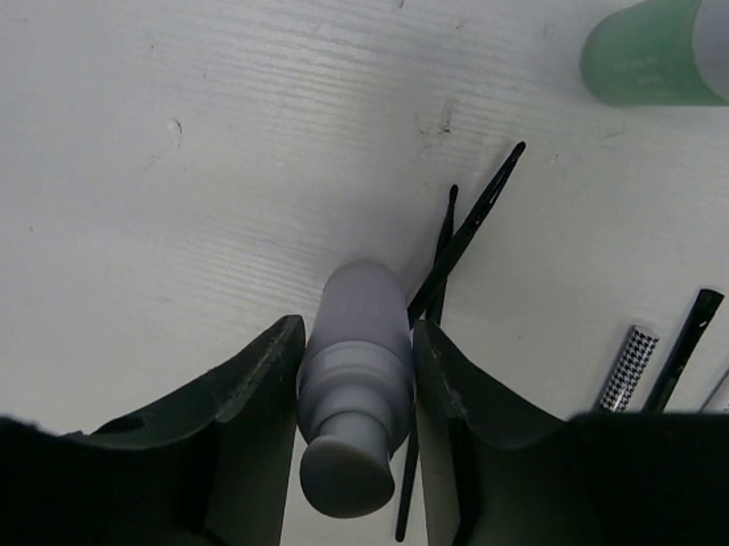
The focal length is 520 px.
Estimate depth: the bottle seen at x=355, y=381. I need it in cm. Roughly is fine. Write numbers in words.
Eleven centimetres.

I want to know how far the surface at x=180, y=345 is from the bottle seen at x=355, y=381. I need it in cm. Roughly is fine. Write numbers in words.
Twelve centimetres.

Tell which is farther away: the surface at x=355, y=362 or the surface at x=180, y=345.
The surface at x=180, y=345.

